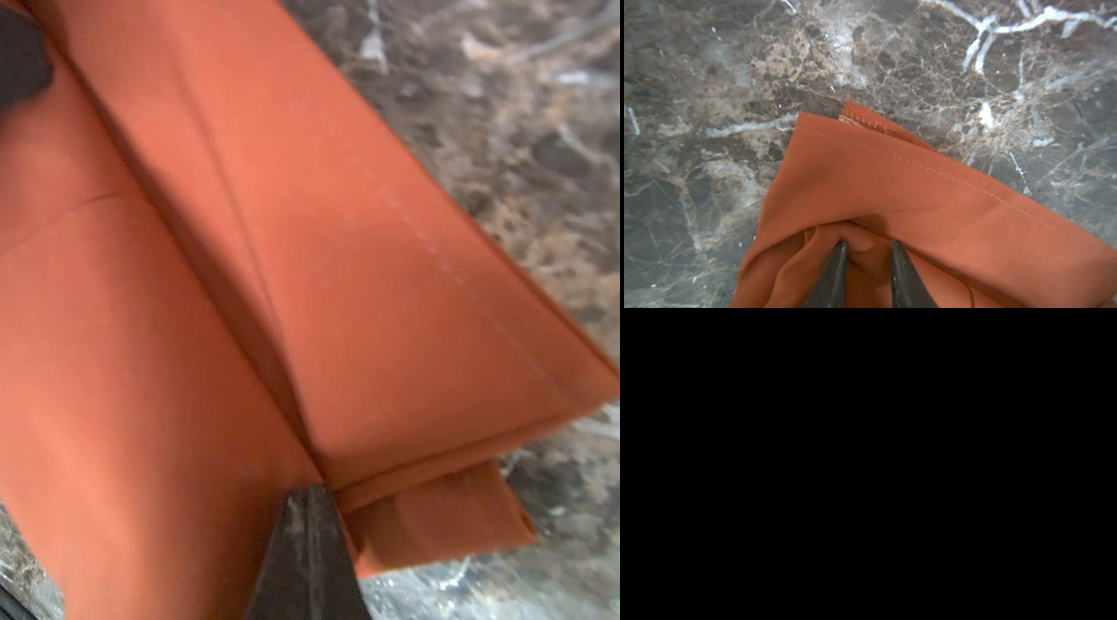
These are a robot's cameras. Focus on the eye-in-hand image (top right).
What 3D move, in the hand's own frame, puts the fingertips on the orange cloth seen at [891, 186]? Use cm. 1.2 centimeters to the right, then 3.1 centimeters up, then 1.4 centimeters forward
